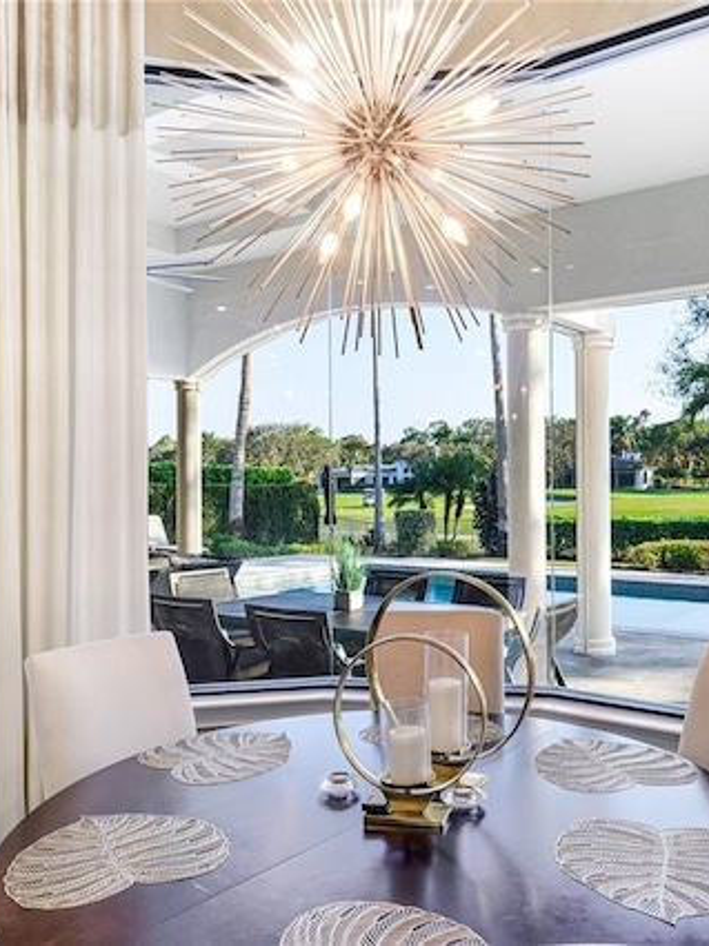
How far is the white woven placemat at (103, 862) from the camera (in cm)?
141.3
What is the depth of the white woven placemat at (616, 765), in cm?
184.0
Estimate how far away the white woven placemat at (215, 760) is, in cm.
192.0
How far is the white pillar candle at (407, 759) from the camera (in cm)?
156.2
